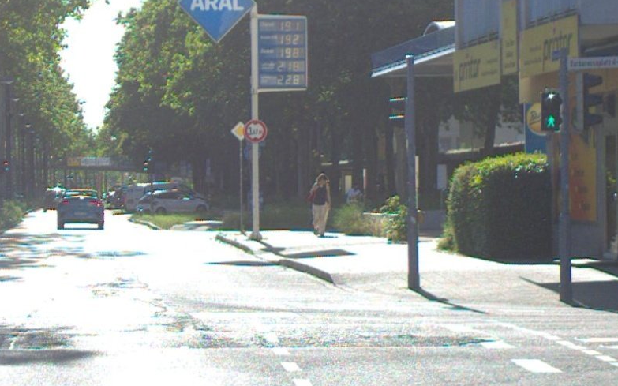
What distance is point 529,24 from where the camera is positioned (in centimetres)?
4596

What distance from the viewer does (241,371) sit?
21476 mm

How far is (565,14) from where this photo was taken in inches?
1709

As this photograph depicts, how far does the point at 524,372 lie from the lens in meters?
21.5

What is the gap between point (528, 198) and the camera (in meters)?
50.1

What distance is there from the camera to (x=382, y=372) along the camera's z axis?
21422 mm

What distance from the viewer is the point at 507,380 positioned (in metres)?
20.6

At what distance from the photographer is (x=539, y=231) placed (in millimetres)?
50043

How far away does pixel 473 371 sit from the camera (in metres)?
21.6
